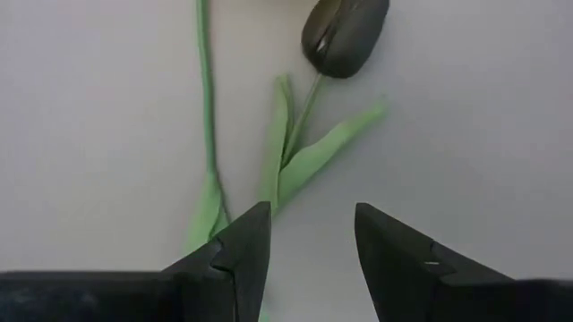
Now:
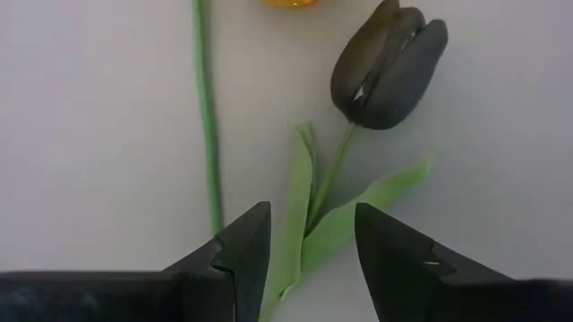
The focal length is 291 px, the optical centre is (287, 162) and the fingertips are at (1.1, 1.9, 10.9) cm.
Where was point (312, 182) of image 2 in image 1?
[288, 125]
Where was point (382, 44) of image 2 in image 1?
[339, 4]
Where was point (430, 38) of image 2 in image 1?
out of view
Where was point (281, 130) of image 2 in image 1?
[265, 83]
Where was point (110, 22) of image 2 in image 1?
out of view
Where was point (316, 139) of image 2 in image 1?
[293, 91]
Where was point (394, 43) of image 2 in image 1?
[347, 3]
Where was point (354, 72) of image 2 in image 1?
[318, 27]
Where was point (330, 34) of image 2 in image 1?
out of view
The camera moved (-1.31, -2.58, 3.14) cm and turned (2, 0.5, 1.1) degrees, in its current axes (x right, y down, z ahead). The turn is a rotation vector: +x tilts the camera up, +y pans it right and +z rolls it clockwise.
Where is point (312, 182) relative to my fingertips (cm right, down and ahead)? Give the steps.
Match in image 1: (288, 125)
Lens distortion: small
Without the rotation = (288, 125) rotated by (-2, -0.5, -1.1) degrees = (285, 135)
Shift in y = 135 − 182 = -47 px
Pixels from centre = 135 − 162 = -27 px
Depth = (focal length × move down − pixels from centre × move ahead) ÷ shift = (291 × (-2.58) − (-27) × 3.14) ÷ (-47) = (-750.78 − (-84.78)) ÷ (-47) = -666 ÷ (-47) = 14.2 cm
Right of the camera = (x − centre x) × depth ÷ focal length = (312 − 287) × 14.2 ÷ 291 = 1.2 cm
Down from the camera = (y − centre y) × depth ÷ focal length = (182 − 162) × 14.2 ÷ 291 = 1.0 cm
Offset = (right, down, depth) − fingertips = (1.2, 1.0, 14.2) − (1.1, 1.9, 10.9) = (0.1, -0.9, 3.3) cm
If I closed now, would that point be between the fingertips? no
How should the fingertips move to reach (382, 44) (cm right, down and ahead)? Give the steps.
Match in image 1: (339, 4)
Lens distortion: small
Without the rotation = (339, 4) rotated by (-2, -0.5, -1.1) degrees = (333, 16)
Shift in x = 333 − 382 = -49 px
Pixels from centre = 333 − 287 = 46 px
Depth = (focal length × move right − pixels from centre × move ahead) ÷ shift = (291 × (-1.31) − 46 × 3.14) ÷ (-49) = (-381.21 − 144.44) ÷ (-49) = -525.65 ÷ (-49) = 10.7 cm
Right of the camera = (x − centre x) × depth ÷ focal length = (382 − 287) × 10.7 ÷ 291 = 3.5 cm
Down from the camera = (y − centre y) × depth ÷ focal length = (44 − 162) × 10.7 ÷ 291 = -4.3 cm
Offset = (right, down, depth) − fingertips = (3.5, -4.3, 10.7) − (1.1, 1.9, 10.9) = (2.4, -6.2, -0.2) cm
If I closed now, would that point be between the fingertips? no
